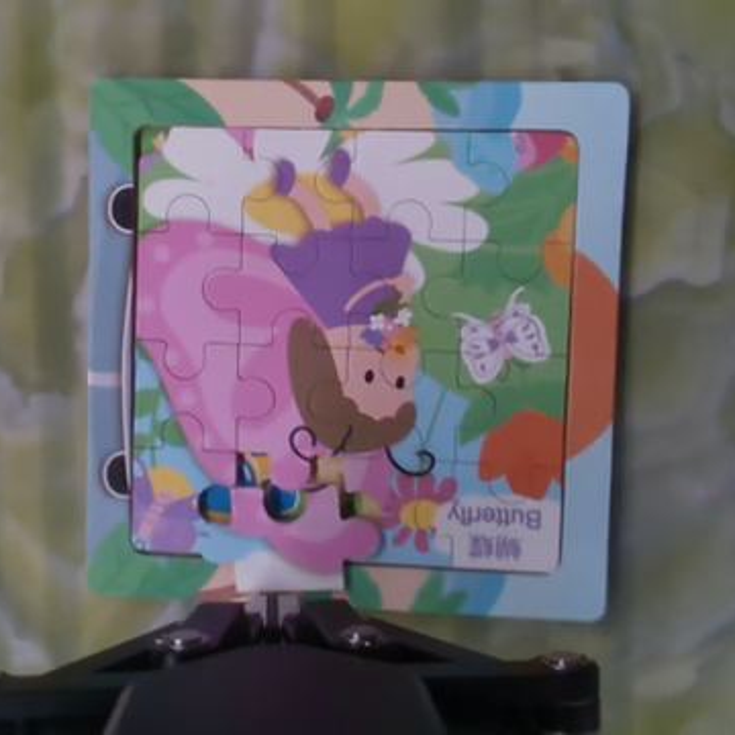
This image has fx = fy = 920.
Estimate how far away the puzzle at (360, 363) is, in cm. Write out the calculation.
Actual size ≈ 14.3 cm
Edge pixels: (360, 86), (360, 593)
Size in pixels = 593 - 86 = 507 px
Depth = focal length · actual size / size in pixels = 920 · 14.3 / 507 = 25.9 cm
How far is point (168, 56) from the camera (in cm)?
26.3
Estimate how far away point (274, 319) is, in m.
0.261
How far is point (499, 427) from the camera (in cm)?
25.9
